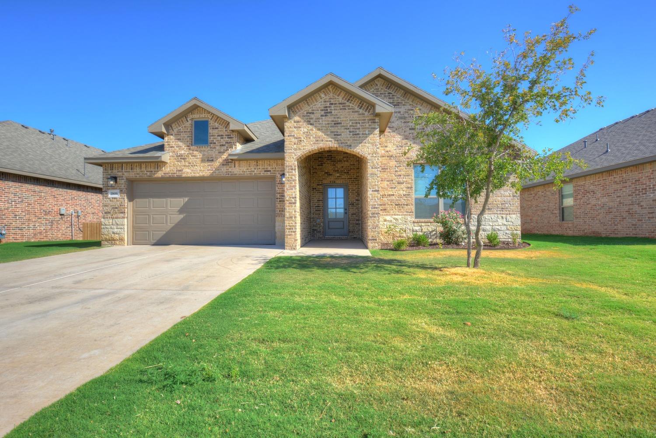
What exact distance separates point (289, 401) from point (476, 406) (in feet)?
4.16

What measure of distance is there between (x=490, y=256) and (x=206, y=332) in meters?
8.26

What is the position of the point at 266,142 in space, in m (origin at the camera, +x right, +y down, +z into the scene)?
(-2.45, -3.04, 13.18)

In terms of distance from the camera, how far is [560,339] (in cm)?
331

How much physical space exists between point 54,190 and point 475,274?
2050 cm

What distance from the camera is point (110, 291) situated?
5512mm

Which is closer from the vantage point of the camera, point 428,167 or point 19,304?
point 19,304

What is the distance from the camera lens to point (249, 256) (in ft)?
30.4

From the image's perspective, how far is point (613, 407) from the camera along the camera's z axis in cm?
221

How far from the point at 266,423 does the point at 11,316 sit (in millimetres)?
4301

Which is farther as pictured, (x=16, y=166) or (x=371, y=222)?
(x=16, y=166)

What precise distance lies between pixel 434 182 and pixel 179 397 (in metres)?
6.43

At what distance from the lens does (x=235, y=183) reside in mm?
12461

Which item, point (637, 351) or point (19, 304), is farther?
point (19, 304)

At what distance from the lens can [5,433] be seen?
202 cm

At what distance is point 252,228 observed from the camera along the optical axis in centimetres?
1237

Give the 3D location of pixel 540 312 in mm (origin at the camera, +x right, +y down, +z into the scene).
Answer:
(2641, 1167, 4113)

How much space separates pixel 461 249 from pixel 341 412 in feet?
31.6

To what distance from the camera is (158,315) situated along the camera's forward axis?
4238 millimetres

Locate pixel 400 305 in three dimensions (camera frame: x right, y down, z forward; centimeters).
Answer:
(98, 117, 447)

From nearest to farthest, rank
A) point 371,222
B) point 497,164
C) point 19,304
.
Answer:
point 19,304
point 497,164
point 371,222

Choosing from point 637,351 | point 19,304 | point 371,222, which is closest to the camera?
point 637,351

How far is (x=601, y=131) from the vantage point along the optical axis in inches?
762
